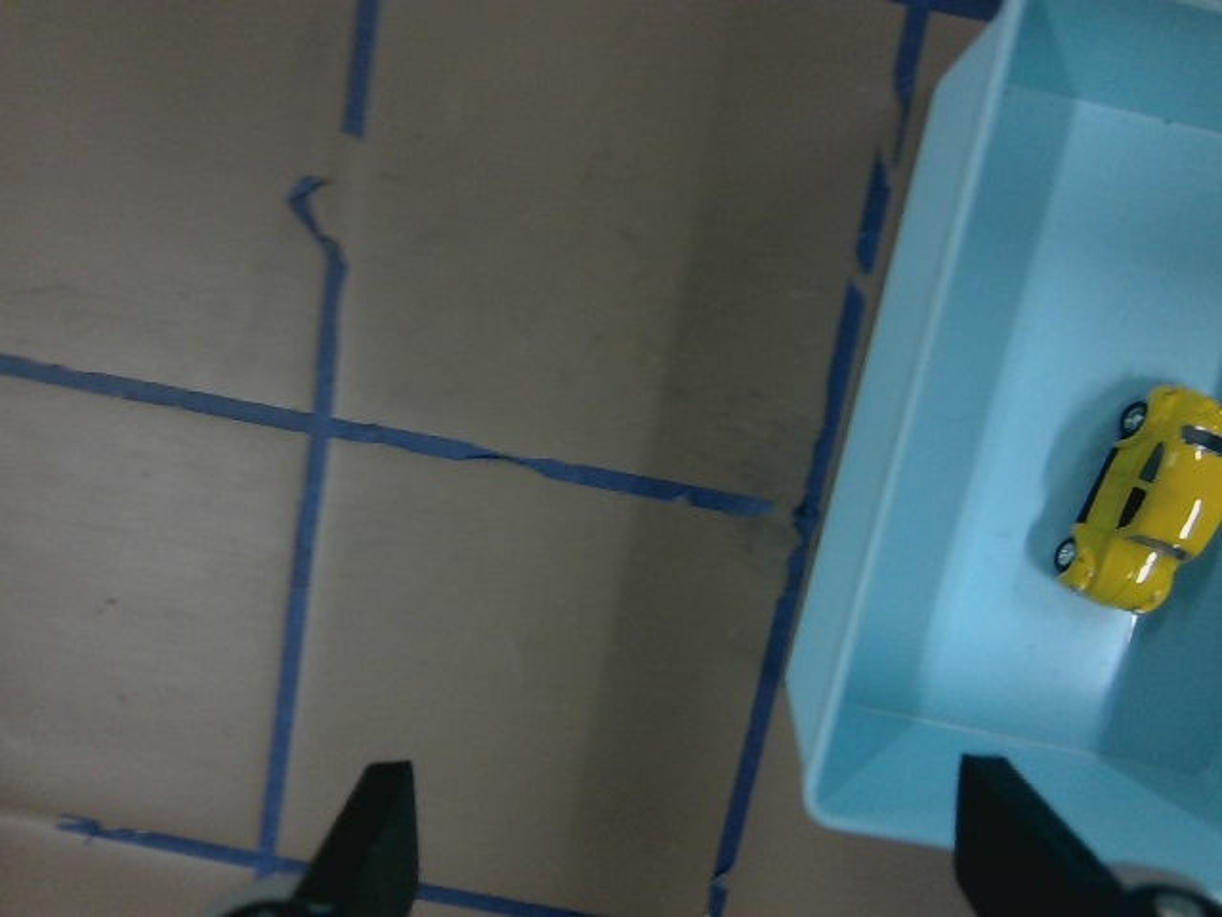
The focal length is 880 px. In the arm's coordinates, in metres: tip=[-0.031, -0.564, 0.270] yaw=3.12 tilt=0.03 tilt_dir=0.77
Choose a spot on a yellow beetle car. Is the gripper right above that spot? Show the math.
Yellow beetle car: at (1152, 511)
Going straight down, the gripper lands at: (655, 512)
Error right in the image ≈ 0.215 m
Error up in the image ≈ 0.005 m
Image right, in the arm's axes = (cos(yaw), sin(yaw)) = (cos(3.12), sin(3.12)) = (-1.000, 0.022)
Image up, in the arm's axes = (-sin(yaw), cos(yaw)) = (-0.022, -1.000)
Move = error right · image right + error up · image up = 0.215 · (-1.000, 0.022) + 0.005 · (-0.022, -1.000) = (-0.215, 0.000) m
New position = tip + move = (-0.031, -0.564) + (-0.215, 0.000) = (-0.246, -0.564) m
Length of the move = √((-0.215)² + 0.000²) = 0.215 m
Lined up (within 0.02 m)? 0.215 ≥ 0.02, so no
